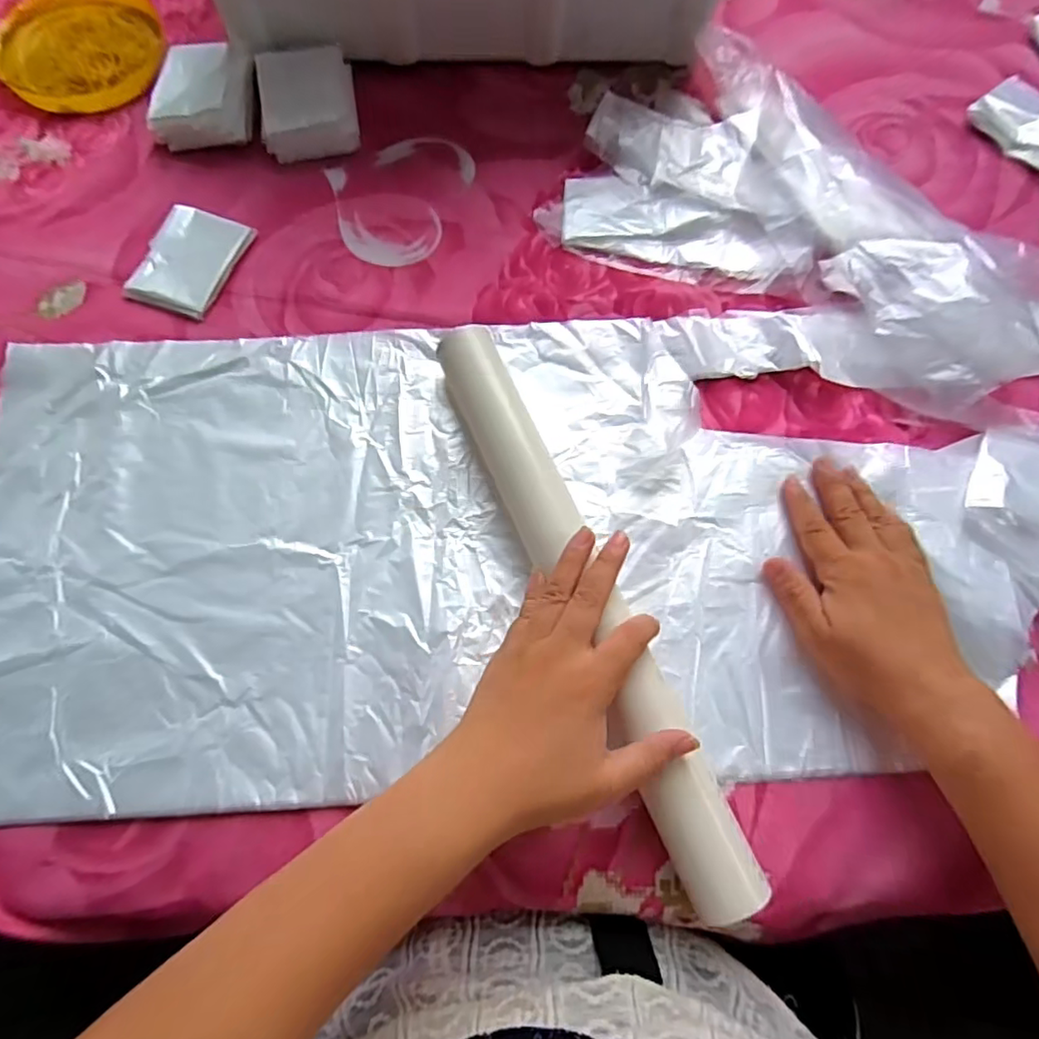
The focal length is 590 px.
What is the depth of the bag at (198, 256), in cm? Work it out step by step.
Endpoints: (217, 215), (157, 308)
True span ≈ 8.1 cm
Span in pixels = sqrt((217 - 157)^2 + (308 - 215)^2) = 111 px
Distance = focal length * true span / span in pixels = 590 * 8.1 / 111 = 43.1 cm
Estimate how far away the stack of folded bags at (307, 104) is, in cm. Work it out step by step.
Endpoints: (301, 48), (313, 160)
True span ≈ 9.1 cm
Span in pixels = sqrt((313 - 301)^2 + (160 - 48)^2) = 113 px
Distance = focal length * true span / span in pixels = 590 * 9.1 / 113 = 47.5 cm
